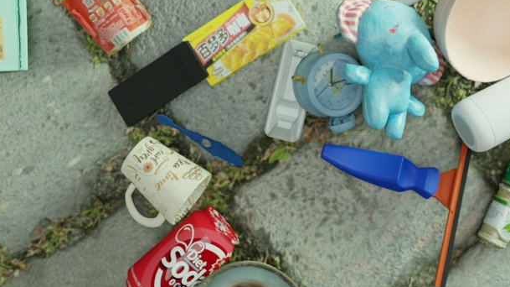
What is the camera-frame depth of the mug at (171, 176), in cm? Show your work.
Edges: (122, 163), (193, 205)
Physical span across the line of sight ≈ 10.9 cm
Span in pixels = √((193 − 122)² + (205 − 163)²) = 82 px
Focal length ≈ 770 px
Distance from the camera = focal length × physical span / span in pixels = 770 × 10.9 / 82 = 102.4 cm
